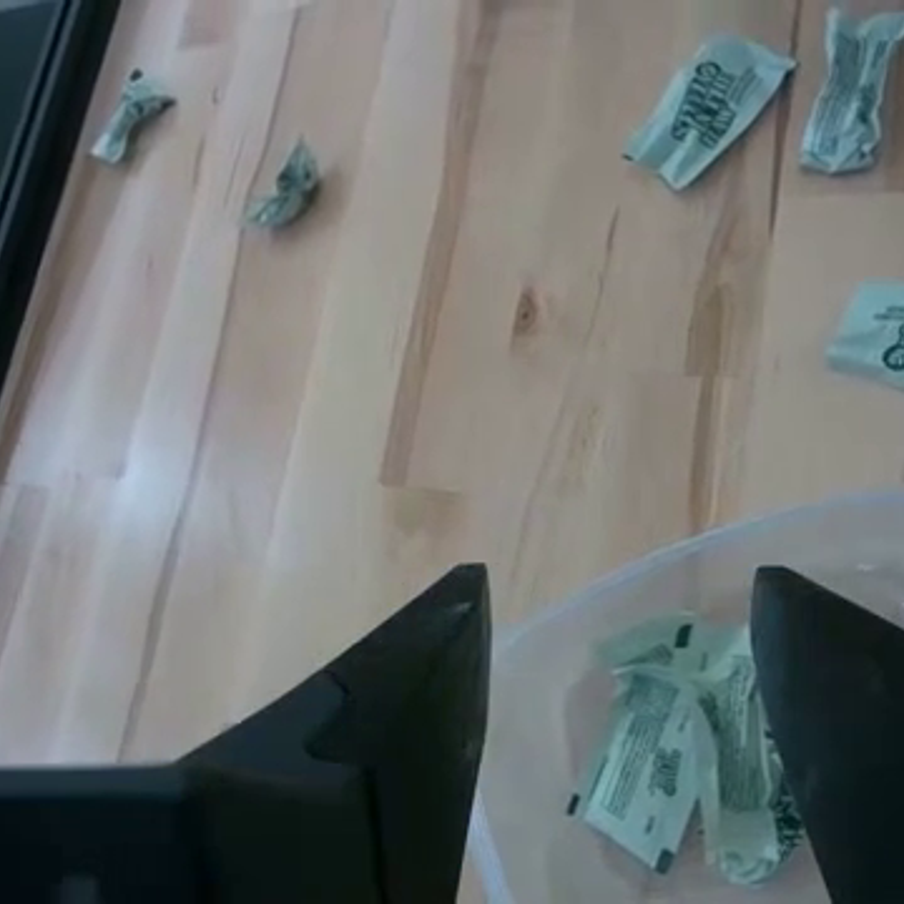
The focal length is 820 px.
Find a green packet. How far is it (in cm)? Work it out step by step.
Pixel: (724, 86)
Edges: (659, 172), (755, 43)
Apparent size = sqrt((755 - 659)^2 + (172 - 43)^2) = 161 px
Real size ≈ 5.6 cm
Distance = focal length * real size / apparent size = 820 * 5.6 / 161 = 28.5 cm
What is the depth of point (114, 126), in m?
0.392
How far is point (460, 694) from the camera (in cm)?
8.4
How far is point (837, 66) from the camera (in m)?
0.260
